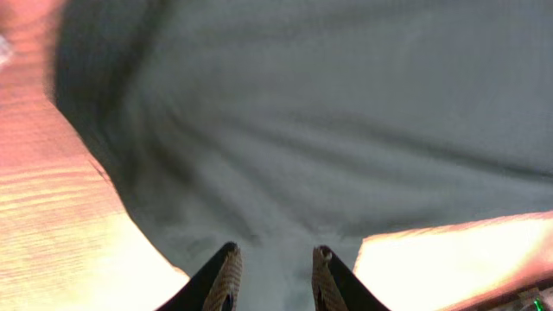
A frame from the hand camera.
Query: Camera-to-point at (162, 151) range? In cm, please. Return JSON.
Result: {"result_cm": 21.4}
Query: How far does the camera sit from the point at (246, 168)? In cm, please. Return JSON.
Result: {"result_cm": 24.1}
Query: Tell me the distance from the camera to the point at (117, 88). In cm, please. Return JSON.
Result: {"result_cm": 18.6}
